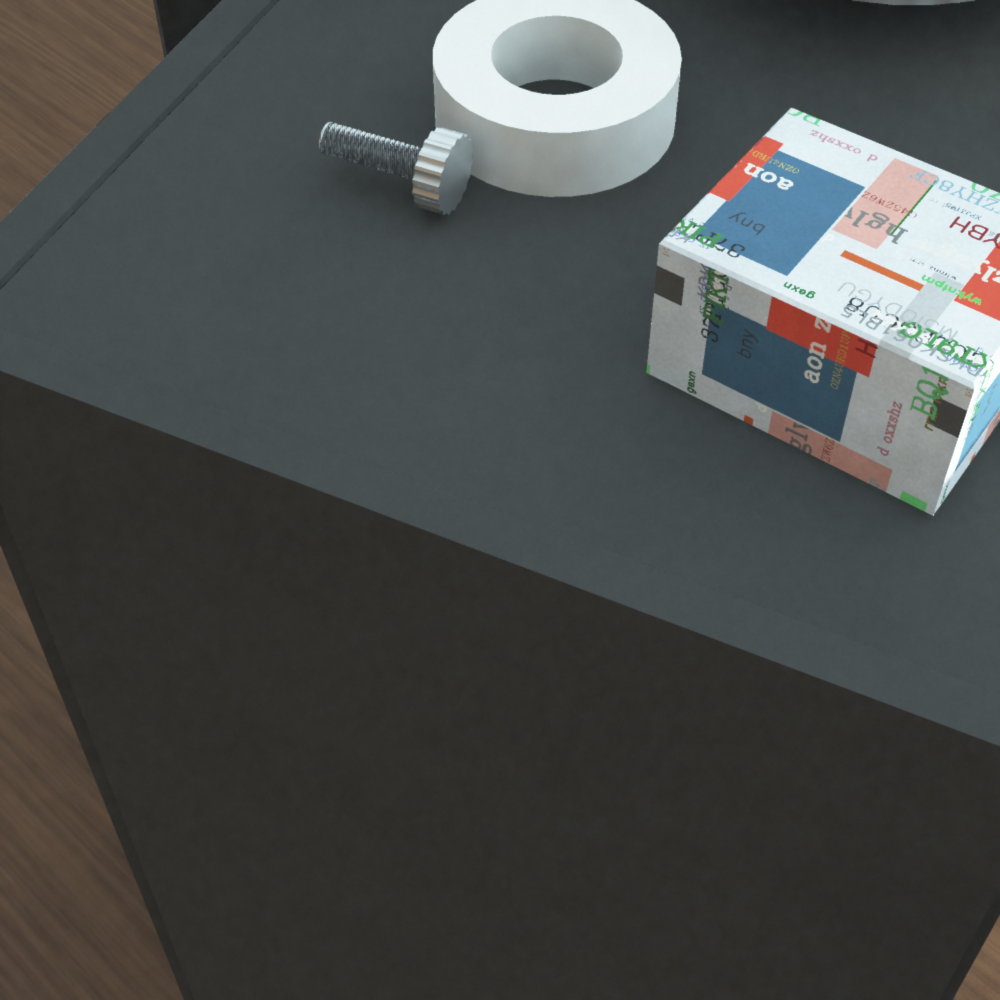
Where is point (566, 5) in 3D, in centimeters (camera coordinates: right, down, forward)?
(1.7, -12.4, 40.0)

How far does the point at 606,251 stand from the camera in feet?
1.216

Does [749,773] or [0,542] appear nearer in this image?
[749,773]

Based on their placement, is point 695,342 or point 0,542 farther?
point 0,542

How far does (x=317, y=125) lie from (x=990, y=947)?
0.615 m

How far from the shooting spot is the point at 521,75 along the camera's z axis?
40.8cm

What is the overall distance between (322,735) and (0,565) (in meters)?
0.636

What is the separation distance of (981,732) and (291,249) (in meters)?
0.188

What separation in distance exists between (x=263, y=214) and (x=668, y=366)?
0.353 ft

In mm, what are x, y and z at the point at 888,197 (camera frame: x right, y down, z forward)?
(79, -61, 324)

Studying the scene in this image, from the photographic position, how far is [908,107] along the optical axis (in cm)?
40.4

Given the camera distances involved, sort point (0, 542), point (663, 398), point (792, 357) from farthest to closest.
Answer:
point (0, 542), point (663, 398), point (792, 357)

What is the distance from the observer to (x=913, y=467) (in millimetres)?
314

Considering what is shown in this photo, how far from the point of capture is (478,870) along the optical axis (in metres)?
0.426

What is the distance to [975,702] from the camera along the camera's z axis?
293 millimetres

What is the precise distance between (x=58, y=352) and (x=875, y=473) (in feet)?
0.579

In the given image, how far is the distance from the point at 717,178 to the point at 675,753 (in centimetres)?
14.1

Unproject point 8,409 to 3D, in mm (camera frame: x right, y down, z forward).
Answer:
(-110, -20, 357)

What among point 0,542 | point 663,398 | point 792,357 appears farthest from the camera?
point 0,542

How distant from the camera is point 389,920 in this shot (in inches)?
18.93

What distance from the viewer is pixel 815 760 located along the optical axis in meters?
0.317

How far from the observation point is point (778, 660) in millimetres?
299
